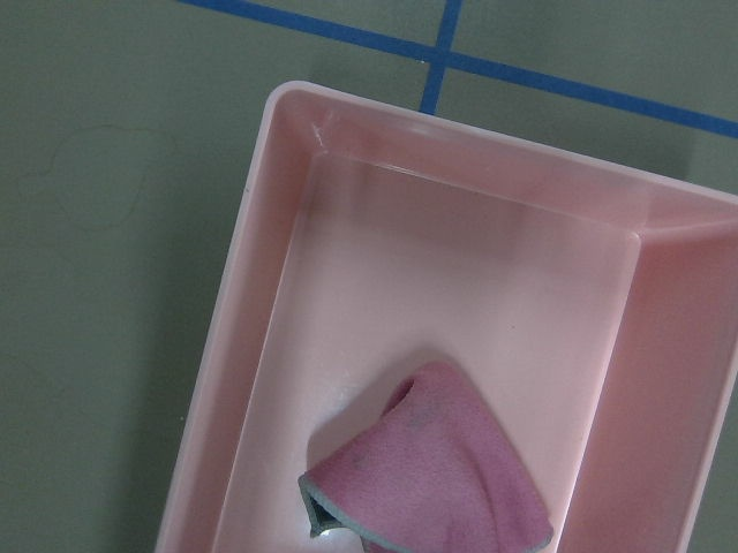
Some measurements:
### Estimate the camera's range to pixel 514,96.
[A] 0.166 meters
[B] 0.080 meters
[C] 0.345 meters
C

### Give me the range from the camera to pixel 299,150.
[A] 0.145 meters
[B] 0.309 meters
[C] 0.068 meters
B

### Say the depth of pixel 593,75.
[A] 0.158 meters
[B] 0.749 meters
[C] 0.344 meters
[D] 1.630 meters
C

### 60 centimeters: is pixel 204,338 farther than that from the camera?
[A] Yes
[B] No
B

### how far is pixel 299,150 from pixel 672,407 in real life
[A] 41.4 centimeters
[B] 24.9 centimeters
B

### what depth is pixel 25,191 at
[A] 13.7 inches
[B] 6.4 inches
A

